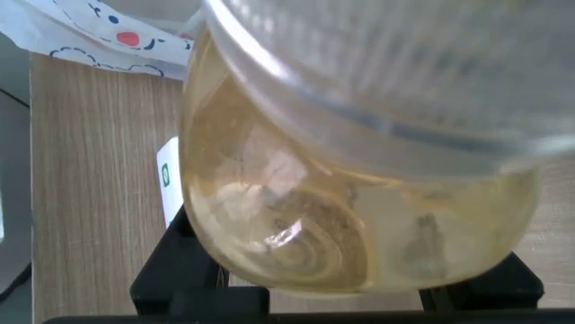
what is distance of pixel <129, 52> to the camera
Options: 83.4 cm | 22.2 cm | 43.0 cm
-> 22.2 cm
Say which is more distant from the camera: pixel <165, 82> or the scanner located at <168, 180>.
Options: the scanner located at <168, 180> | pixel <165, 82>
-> pixel <165, 82>
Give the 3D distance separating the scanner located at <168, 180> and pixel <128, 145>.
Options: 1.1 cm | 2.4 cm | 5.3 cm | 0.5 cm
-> 5.3 cm
